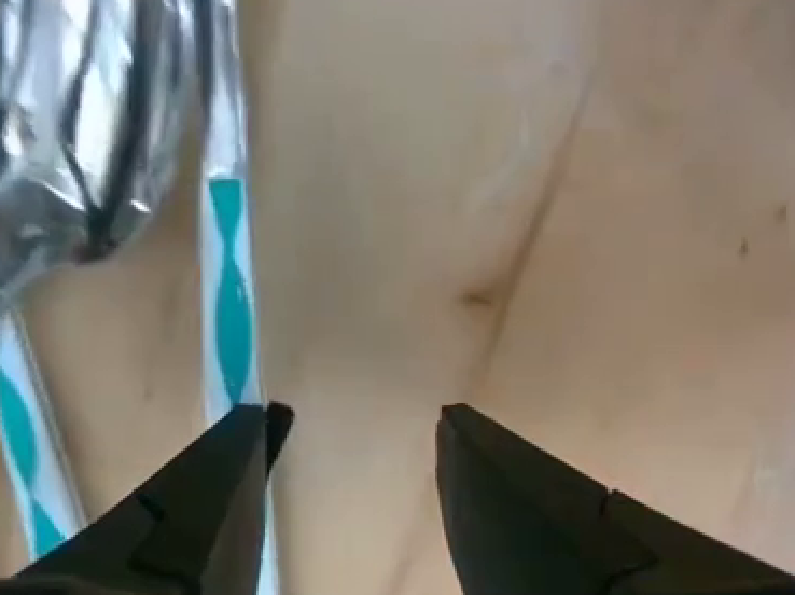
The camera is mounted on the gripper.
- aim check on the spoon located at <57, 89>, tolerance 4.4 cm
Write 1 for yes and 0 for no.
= 0
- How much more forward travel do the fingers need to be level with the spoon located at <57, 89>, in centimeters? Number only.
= 1.5
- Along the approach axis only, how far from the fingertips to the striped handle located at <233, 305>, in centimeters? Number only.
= 1.4
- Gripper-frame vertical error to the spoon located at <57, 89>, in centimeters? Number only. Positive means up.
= 5.1
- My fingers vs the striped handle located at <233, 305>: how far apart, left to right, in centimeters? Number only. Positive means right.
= -2.2
